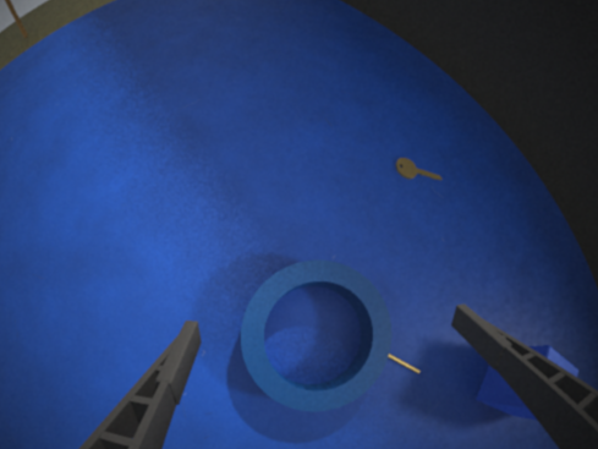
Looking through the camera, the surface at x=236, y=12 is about 35 cm away.
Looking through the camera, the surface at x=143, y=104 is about 25 cm away.
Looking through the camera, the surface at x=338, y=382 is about 17 cm away.
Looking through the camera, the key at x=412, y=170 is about 26 cm away.
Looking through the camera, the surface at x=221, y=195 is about 23 cm away.
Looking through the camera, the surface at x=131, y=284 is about 19 cm away.
